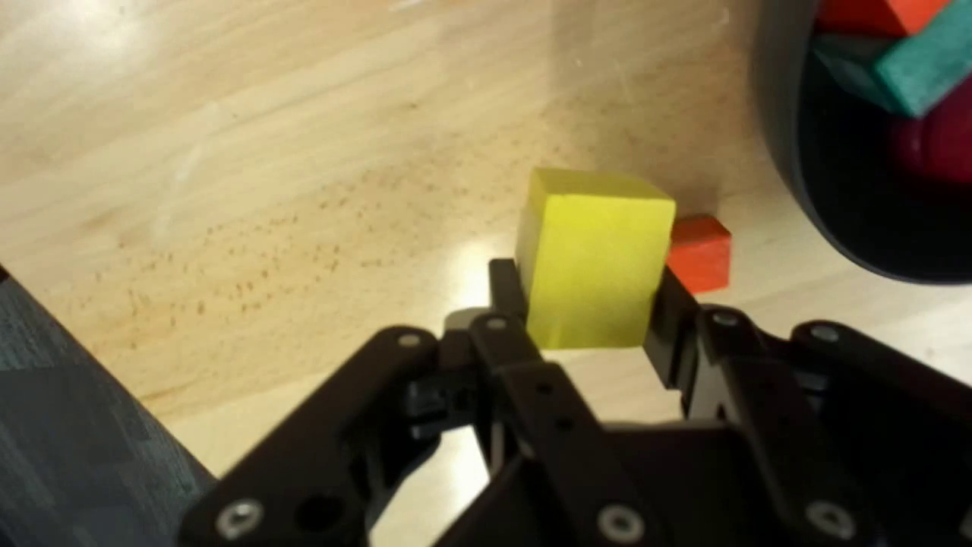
**Planning a pinch grasp: is the yellow block narrower than the 10 cm finger gap?**
Yes

